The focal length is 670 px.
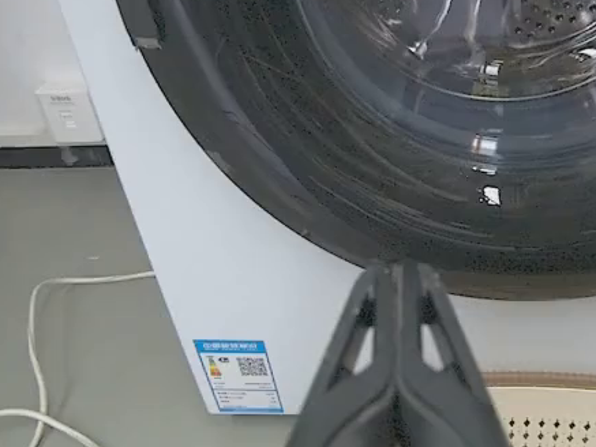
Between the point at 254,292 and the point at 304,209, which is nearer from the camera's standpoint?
the point at 304,209

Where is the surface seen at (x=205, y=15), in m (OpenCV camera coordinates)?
(-0.055, -0.126, 0.427)

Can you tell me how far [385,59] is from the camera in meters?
0.473

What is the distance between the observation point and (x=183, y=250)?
578 millimetres

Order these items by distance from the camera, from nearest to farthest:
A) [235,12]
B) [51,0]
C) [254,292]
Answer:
[235,12]
[254,292]
[51,0]

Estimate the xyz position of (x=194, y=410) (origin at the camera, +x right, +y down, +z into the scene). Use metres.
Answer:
(-0.113, 0.209, 0.765)

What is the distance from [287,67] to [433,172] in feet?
0.401

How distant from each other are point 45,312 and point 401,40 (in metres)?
0.683

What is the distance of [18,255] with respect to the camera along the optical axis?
3.575 feet

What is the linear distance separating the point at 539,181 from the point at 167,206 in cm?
28.8

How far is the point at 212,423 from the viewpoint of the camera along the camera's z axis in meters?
0.747

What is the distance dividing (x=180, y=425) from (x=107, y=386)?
0.120 metres

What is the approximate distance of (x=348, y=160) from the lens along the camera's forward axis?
1.525 ft

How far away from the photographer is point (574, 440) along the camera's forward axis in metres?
0.542

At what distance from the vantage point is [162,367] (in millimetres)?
830

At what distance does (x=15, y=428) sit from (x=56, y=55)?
0.619 metres

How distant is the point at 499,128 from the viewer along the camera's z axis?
1.603 feet

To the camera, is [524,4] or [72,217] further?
[72,217]

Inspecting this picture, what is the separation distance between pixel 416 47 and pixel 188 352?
14.24 inches

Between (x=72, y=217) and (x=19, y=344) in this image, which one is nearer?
(x=19, y=344)

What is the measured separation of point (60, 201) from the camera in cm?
120.0

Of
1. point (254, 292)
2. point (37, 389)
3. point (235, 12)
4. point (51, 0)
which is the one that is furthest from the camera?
point (51, 0)

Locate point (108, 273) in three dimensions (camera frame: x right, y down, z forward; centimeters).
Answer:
(-26.4, 7.2, 100.5)
